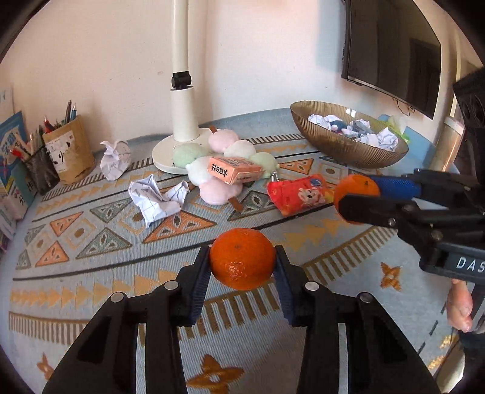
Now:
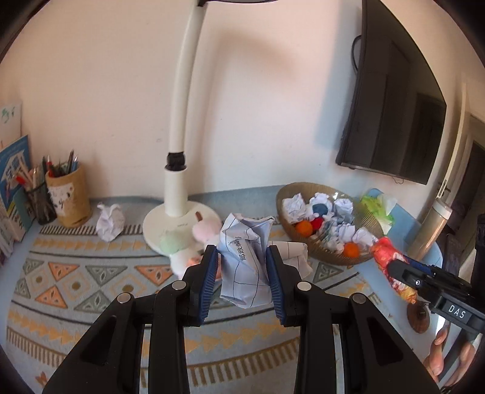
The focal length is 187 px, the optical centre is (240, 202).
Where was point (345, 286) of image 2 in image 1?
hidden
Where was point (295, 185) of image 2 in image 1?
[307, 103]
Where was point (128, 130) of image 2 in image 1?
[126, 70]
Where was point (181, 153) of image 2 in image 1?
[186, 72]
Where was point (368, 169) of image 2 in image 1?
[374, 87]
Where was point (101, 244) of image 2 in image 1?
[107, 185]
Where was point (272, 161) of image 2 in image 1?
[278, 83]
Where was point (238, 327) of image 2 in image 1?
[281, 233]
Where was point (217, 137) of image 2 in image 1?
[219, 62]
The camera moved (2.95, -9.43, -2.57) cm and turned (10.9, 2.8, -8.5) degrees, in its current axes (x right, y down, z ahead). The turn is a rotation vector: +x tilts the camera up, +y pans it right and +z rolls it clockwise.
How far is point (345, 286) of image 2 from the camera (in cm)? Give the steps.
Match in image 1: hidden, so can't triangulate
Depth ~ 28.8 cm
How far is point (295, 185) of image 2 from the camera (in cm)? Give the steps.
Match in image 1: (307, 103)
Lens distortion: too large to triangulate
Depth ~ 45.0 cm
